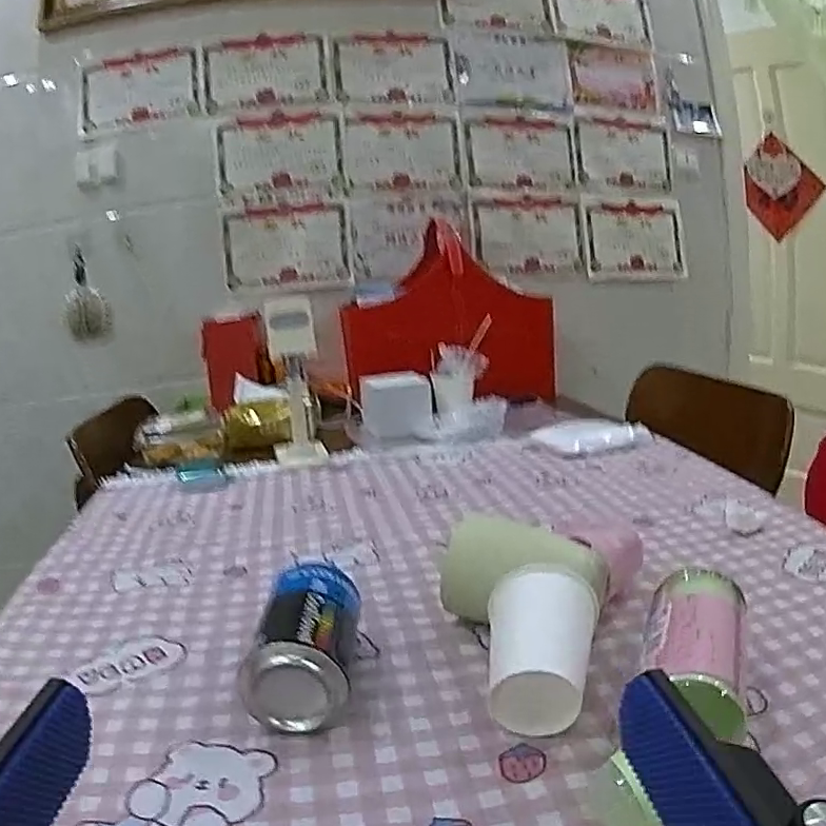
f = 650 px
Query: The dark can at pixel 296,688 and the white paper cup at pixel 543,608: distance? A rough figure will do. Write numbers in words.
Result: fifteen centimetres
Query: Could a parallel gripper set to 10 centimetres close around the dark can? Yes or no?
Result: yes
Query: What is the depth value of the white paper cup at pixel 543,608? A rough figure will do. Write numbers in words.
Result: thirty-seven centimetres
